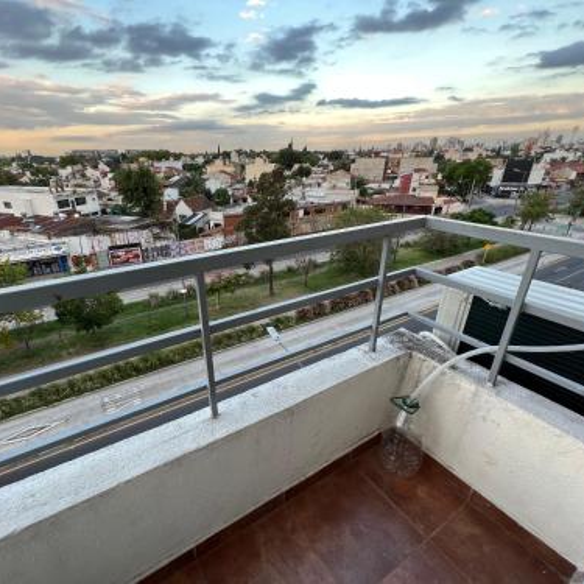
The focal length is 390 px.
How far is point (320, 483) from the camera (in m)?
1.311
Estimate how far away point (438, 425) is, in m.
1.324
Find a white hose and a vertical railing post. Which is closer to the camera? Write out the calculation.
White hose: at (511, 351), depth ≈ 119.4 cm
Vertical railing post: at (206, 340), depth ≈ 103.2 cm
Comparison: 103.2 < 119.4
Closer: vertical railing post
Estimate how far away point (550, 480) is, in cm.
113.7
